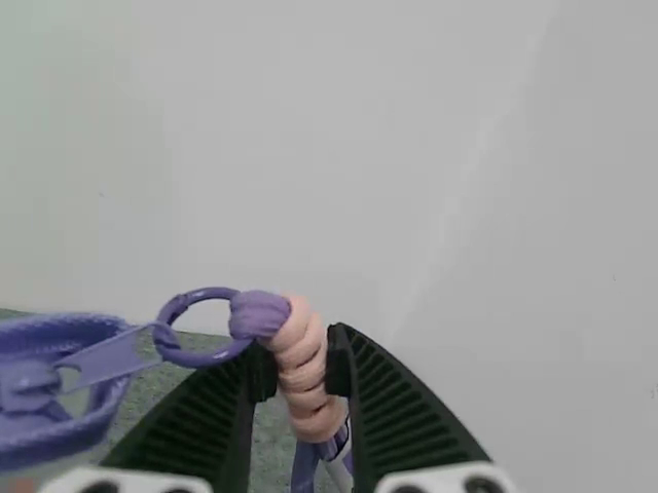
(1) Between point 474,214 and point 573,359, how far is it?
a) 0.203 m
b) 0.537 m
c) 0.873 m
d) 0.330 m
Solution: a)
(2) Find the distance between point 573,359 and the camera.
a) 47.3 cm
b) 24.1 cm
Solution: a)
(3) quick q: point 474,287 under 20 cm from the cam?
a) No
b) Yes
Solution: a)
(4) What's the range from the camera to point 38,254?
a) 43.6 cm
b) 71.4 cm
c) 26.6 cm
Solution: a)
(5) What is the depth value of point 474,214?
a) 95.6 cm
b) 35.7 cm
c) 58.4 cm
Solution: c)
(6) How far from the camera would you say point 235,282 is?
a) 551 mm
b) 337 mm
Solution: a)
